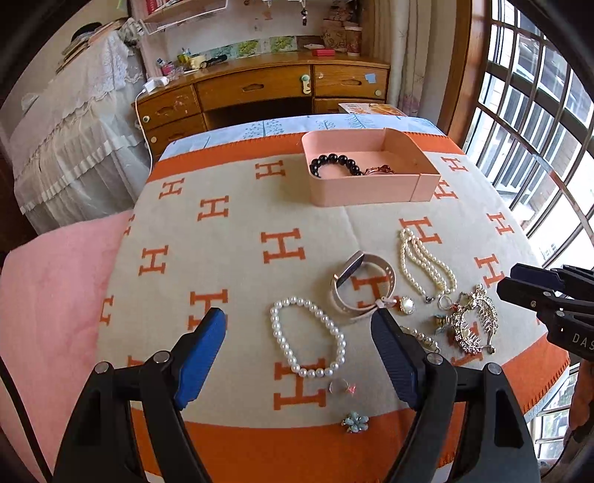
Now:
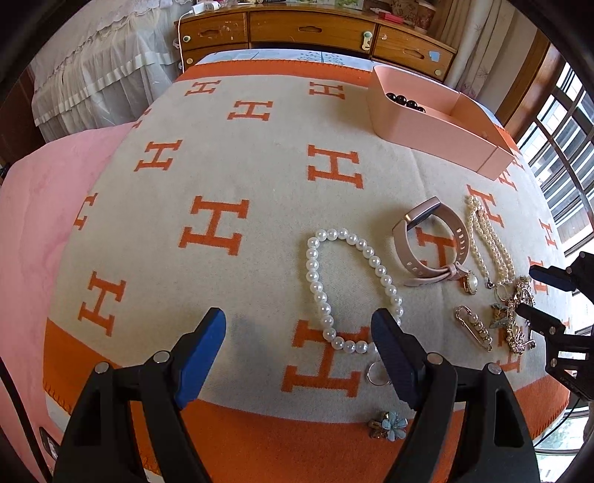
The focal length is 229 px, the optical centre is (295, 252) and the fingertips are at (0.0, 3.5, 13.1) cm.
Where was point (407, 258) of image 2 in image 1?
[342, 305]
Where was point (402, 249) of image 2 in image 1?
[336, 300]
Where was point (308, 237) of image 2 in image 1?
[270, 307]
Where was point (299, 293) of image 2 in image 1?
[271, 346]
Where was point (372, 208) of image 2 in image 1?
[315, 272]
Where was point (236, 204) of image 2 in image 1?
[219, 293]
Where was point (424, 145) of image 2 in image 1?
[354, 199]
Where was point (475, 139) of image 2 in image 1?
[397, 178]
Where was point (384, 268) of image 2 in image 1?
[326, 316]
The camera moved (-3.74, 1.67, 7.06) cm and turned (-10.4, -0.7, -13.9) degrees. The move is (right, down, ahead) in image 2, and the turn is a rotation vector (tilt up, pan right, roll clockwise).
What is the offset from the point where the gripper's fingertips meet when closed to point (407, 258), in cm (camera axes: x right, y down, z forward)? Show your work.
In image 1: (342, 305)
Lens distortion: too large to triangulate
Estimated depth ≈ 13.8 cm
Right of the camera ≈ 7.4 cm
Down from the camera ≈ 0.4 cm
Offset = (right, down, depth) - fingertips = (7.4, 0.4, 13.8) - (0.0, 3.5, 13.1) = (7.4, -3.1, 0.7) cm
Would closing now pinch that exact spot? no
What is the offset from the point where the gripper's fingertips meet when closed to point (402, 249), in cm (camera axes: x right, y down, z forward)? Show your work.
In image 1: (336, 300)
Lens distortion: too large to triangulate
Estimated depth ≈ 14.0 cm
Right of the camera ≈ 7.1 cm
Down from the camera ≈ -0.2 cm
Offset = (right, down, depth) - fingertips = (7.1, -0.2, 14.0) - (0.0, 3.5, 13.1) = (7.1, -3.7, 0.9) cm
Would closing now pinch that exact spot? no
